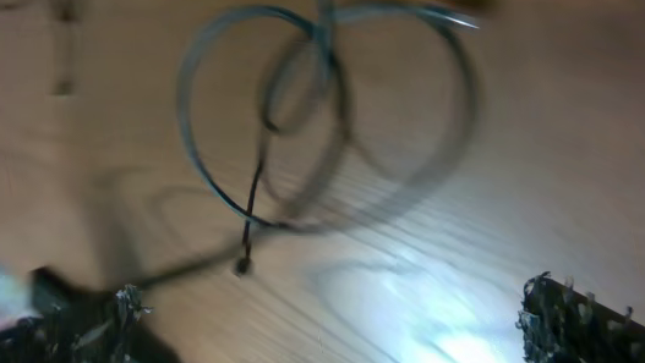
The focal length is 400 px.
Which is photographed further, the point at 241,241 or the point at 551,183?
the point at 241,241

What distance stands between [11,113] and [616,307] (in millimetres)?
752

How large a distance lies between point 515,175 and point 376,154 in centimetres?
9.2

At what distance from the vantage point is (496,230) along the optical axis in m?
0.250

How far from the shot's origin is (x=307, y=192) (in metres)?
0.321

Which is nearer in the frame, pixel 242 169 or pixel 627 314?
pixel 627 314

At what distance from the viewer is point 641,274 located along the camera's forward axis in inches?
8.44

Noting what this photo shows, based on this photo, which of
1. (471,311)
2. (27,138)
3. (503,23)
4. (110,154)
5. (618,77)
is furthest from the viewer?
(27,138)

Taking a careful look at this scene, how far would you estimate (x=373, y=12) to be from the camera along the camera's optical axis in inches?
10.96

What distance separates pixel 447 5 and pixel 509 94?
7.0cm

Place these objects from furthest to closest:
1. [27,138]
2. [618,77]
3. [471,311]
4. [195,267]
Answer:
[27,138] > [195,267] > [471,311] > [618,77]

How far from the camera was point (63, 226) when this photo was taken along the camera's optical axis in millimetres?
534

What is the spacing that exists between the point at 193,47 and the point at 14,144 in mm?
417

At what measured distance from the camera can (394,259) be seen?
0.942ft

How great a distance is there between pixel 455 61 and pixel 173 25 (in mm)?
277

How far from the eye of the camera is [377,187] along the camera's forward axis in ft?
0.949

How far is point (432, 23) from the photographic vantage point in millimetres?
259

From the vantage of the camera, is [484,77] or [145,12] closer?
[484,77]

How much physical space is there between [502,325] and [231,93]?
278mm

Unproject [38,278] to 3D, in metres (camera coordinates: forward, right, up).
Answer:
(0.549, -0.402, -0.137)

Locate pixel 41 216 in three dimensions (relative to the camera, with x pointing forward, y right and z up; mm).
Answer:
(565, -410, -52)

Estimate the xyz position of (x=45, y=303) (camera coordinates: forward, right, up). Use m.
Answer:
(0.530, -0.377, -0.167)

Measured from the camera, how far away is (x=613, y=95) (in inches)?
8.43
